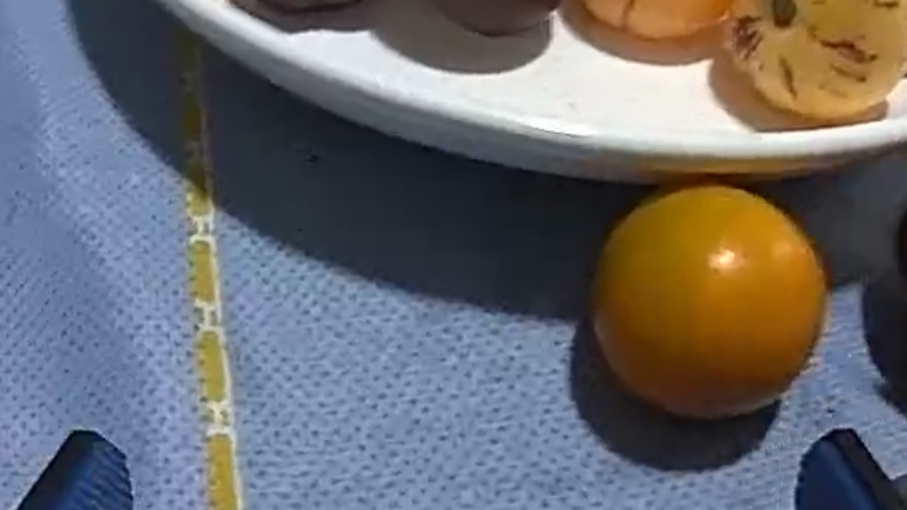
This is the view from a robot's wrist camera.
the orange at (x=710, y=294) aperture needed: 1.4 in.
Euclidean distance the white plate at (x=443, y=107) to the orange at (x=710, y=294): 1.9 in.
